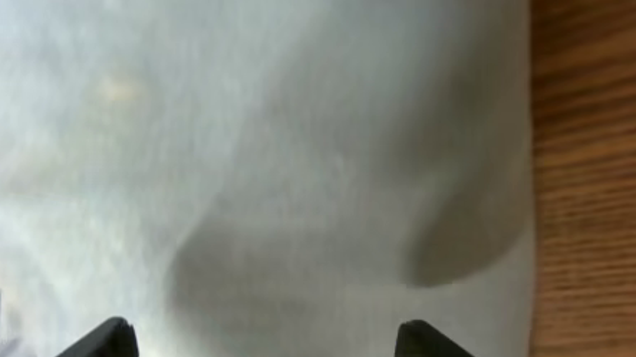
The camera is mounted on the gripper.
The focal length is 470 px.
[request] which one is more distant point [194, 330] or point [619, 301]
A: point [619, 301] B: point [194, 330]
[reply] B
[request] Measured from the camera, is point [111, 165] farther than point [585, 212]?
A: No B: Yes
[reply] B
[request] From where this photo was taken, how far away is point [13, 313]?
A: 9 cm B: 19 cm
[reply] B
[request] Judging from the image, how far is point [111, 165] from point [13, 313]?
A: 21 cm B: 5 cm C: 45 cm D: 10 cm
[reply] D
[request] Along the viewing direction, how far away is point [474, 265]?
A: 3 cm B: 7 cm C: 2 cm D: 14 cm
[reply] D
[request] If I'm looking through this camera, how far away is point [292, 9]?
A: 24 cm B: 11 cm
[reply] B
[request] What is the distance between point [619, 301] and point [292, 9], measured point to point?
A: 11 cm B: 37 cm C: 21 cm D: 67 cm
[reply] A
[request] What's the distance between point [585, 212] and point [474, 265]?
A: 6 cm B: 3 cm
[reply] B
